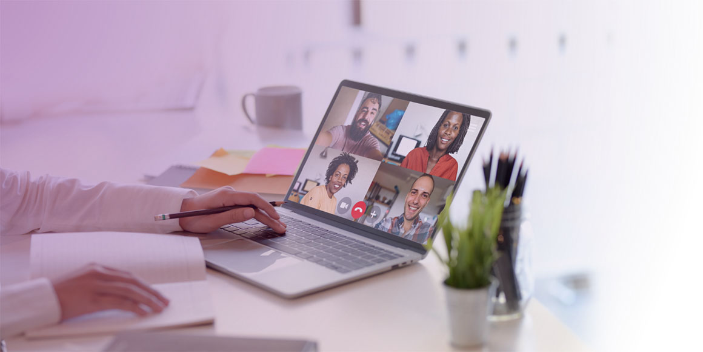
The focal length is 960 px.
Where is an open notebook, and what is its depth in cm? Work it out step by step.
Location: (137, 260)
Opposite edges: (31, 265), (208, 288)
Size in pixels = √((208 − 31)² + (288 − 265)²) = 178 px
Real size ≈ 22.2 cm
Distance = focal length × real size / size in pixels = 960 × 22.2 / 178 = 119.7 cm
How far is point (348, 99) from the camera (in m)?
1.492
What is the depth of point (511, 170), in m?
1.122
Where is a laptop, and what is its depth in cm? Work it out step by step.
Location: (359, 194)
Opposite edges: (245, 281), (466, 105)
Size in pixels = √((466 − 245)² + (281 − 105)²) = 283 px
Real size ≈ 39.7 cm
Distance = focal length × real size / size in pixels = 960 × 39.7 / 283 = 134.7 cm
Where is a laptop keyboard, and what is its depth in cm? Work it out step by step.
Location: (314, 243)
Opposite edges: (224, 225), (400, 256)
Size in pixels = √((400 − 224)² + (256 − 225)²) = 179 px
Real size ≈ 24.4 cm
Distance = focal length × real size / size in pixels = 960 × 24.4 / 179 = 130.9 cm
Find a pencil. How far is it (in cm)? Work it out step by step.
Location: (203, 211)
Opposite edges: (154, 218), (275, 203)
Size in pixels = √((275 − 154)² + (218 − 203)²) = 122 px
Real size ≈ 17.0 cm
Distance = focal length × real size / size in pixels = 960 × 17.0 / 122 = 133.8 cm
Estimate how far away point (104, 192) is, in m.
1.420
